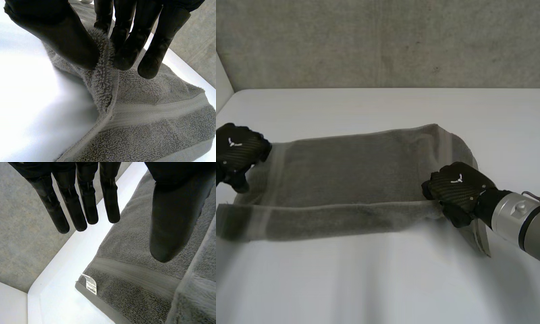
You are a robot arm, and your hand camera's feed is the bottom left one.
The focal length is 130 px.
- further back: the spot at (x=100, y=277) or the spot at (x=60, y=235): The spot at (x=60, y=235)
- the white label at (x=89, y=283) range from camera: 32.4 cm
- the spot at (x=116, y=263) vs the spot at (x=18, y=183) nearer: The spot at (x=116, y=263)
